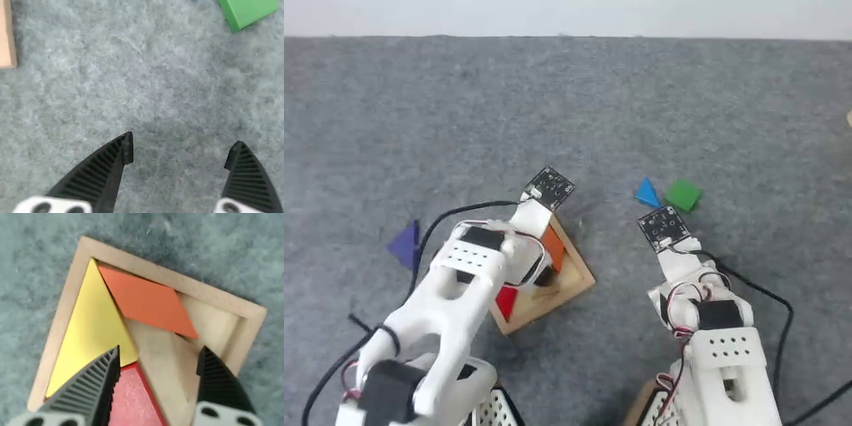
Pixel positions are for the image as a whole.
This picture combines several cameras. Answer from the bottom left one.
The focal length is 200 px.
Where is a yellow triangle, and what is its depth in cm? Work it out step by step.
Position in the image: (91, 330)
Opposite edges: (67, 327), (136, 351)
Apparent span = sqrt((136 - 67)**2 + (351 - 327)**2) = 73 px
Actual span ~ 4.7 cm
Distance = focal length * actual span / apparent span = 200 * 4.7 / 73 = 12.9 cm
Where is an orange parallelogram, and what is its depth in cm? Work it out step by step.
Position in the image: (148, 301)
Opposite edges: (141, 322), (154, 282)
Apparent span = sqrt((154 - 141)**2 + (322 - 282)**2) = 42 px
Actual span ~ 2.6 cm
Distance = focal length * actual span / apparent span = 200 * 2.6 / 42 = 12.4 cm
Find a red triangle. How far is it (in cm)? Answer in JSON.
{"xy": [129, 401], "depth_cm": 13.8}
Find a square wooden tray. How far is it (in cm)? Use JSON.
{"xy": [213, 299], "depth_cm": 12.3}
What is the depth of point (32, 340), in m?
0.142
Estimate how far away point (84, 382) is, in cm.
9.1
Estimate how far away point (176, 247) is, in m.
0.125
